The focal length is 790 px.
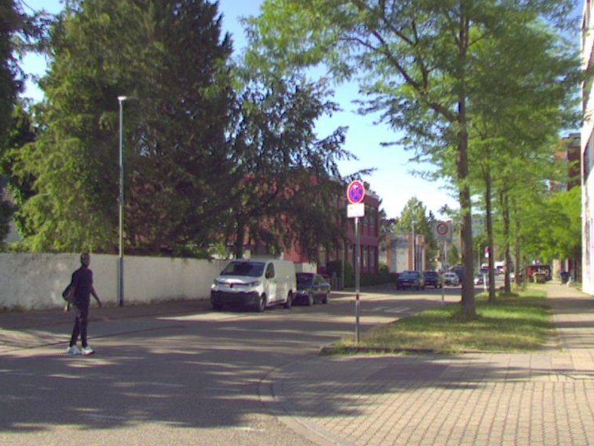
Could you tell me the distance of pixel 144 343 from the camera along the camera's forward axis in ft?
54.6

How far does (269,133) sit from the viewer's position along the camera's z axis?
37.8m

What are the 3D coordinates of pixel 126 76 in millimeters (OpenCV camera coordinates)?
(-6609, -5487, 30327)

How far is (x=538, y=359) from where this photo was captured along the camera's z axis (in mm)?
12841

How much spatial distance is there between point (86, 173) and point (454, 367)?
2052 centimetres

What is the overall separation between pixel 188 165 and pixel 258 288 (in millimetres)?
10624

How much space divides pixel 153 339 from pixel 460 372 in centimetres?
846

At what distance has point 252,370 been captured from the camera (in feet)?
39.7

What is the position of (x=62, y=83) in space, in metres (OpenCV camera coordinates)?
(-8.92, -5.13, 29.74)

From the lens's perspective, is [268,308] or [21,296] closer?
[21,296]

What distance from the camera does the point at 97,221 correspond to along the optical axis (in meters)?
30.8

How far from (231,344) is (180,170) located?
51.3ft

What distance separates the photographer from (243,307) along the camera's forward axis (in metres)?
27.9

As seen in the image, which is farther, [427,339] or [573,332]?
[573,332]

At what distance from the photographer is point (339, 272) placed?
5768 cm

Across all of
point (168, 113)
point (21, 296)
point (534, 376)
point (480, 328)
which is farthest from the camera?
point (168, 113)

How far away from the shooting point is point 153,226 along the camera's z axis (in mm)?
33898

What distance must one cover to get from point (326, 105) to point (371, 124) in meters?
4.52

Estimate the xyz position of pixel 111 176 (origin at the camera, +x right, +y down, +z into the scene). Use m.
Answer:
(-6.93, -1.69, 29.25)

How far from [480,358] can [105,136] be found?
19321mm

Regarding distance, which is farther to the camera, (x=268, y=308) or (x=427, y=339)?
(x=268, y=308)

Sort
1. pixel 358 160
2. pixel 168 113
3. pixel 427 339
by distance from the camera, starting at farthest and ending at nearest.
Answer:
1. pixel 358 160
2. pixel 168 113
3. pixel 427 339

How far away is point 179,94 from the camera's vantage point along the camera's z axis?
31286 millimetres
